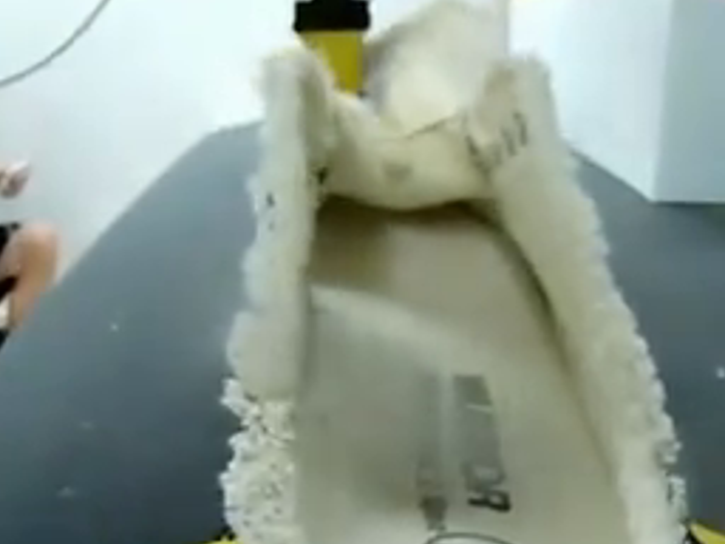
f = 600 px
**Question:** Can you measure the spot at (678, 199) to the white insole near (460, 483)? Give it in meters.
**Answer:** 0.328

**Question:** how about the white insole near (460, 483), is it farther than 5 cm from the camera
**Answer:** Yep.

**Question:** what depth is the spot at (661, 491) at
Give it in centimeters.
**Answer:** 8.1

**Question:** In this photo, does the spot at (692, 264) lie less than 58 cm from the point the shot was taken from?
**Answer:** Yep.

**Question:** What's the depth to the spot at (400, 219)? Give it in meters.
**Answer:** 0.161

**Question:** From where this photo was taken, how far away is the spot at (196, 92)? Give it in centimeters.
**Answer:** 149.7

